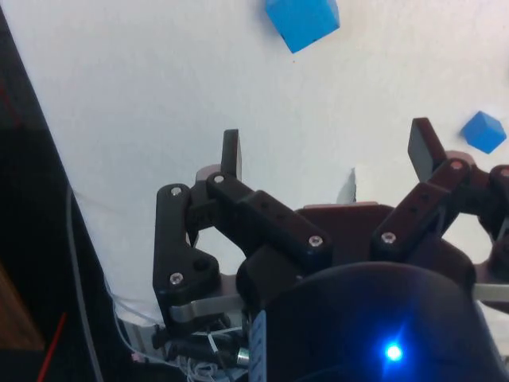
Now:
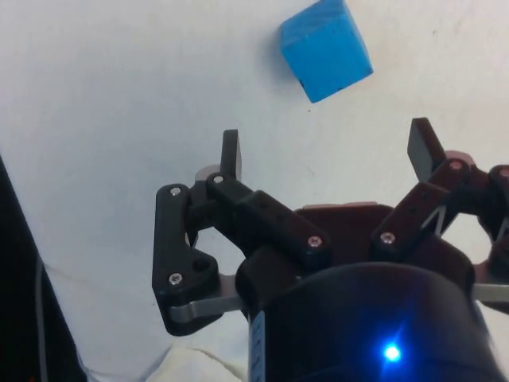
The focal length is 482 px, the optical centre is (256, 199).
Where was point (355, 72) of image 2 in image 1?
[325, 26]
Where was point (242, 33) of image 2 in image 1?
out of view
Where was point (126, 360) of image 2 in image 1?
[147, 287]
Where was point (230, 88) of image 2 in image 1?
[226, 43]
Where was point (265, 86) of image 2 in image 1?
[255, 40]
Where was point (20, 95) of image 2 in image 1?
[54, 51]
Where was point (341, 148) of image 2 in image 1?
[321, 93]
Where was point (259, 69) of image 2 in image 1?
[250, 26]
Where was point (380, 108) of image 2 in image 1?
[352, 58]
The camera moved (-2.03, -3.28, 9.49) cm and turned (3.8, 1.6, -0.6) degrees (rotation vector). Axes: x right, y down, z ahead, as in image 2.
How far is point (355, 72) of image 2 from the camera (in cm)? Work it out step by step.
Match in image 1: (325, 26)
Lens distortion: small
With the camera's turn undone = (325, 26) rotated by (-3.8, -1.6, 0.6) degrees = (312, 62)
Parallax in x = 312 − 355 = -43 px
Pixels from centre = 312 − 256 = 56 px
Depth = (focal length × move right − pixels from centre × move ahead) / parallax = (482 × (-2.03) − 56 × 9.49) / (-43) = (-978.46 − 531.44) / (-43) = -1509.9 / (-43) = 35.1 cm
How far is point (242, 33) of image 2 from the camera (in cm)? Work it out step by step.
Match in image 1: out of view, so can't triangulate
Depth by eye ≈ 38.2 cm
